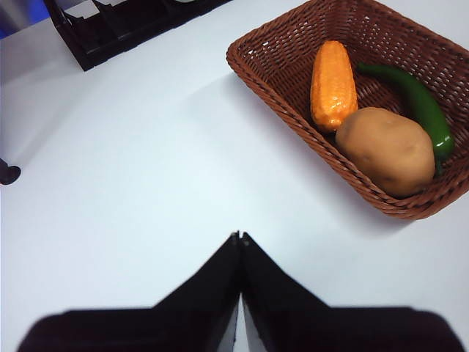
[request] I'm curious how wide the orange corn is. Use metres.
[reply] 0.047
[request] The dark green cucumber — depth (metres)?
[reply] 0.355
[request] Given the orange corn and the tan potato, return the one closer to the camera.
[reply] tan potato
